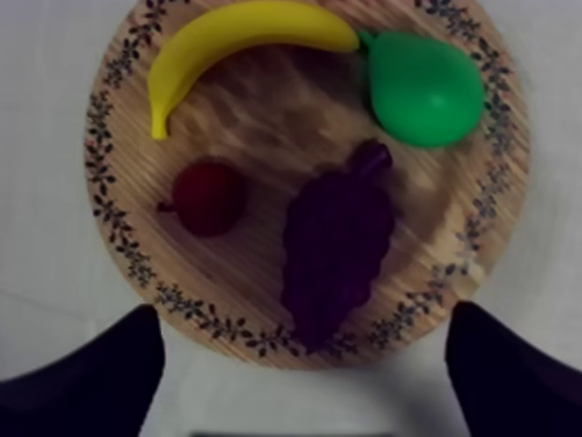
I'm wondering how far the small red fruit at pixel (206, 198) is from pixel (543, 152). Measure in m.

About 0.223 metres

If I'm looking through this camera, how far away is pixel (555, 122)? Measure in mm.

About 265 millimetres

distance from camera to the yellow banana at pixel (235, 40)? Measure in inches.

About 10.1 inches

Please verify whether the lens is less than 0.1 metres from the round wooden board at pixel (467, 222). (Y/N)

N

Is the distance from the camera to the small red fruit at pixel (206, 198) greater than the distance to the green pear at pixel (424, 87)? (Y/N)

Y

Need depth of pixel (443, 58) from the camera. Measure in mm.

About 217 millimetres

